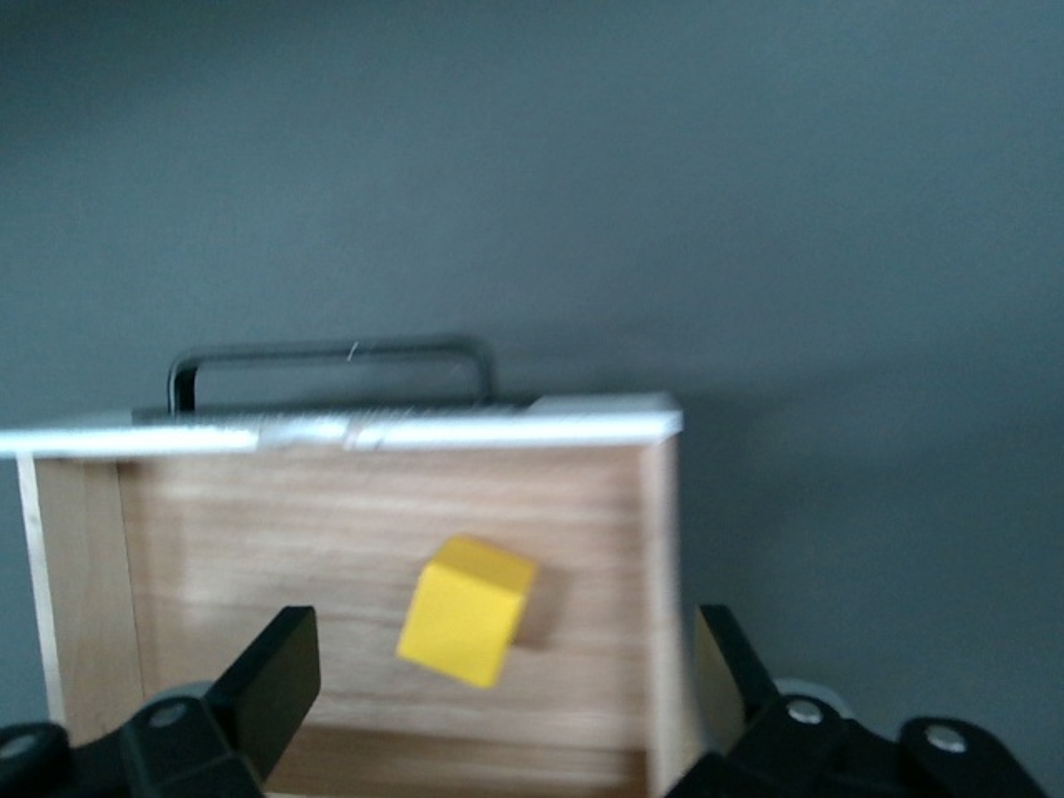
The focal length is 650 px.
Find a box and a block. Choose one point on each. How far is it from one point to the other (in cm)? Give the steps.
Box: at (178, 527), depth ≈ 35.5 cm
Block: at (467, 607), depth ≈ 30.4 cm
Offset in the image plane ≈ 16.8 cm
Depth offset = 35.5 - 30.4 = 5.1 cm
Total distance = √(offset in the image plane² + depth offset²) = √(16.8² + 5.1²) = 17.6 cm
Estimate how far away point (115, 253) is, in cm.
44.6
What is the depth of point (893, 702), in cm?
44.9
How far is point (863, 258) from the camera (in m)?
0.41
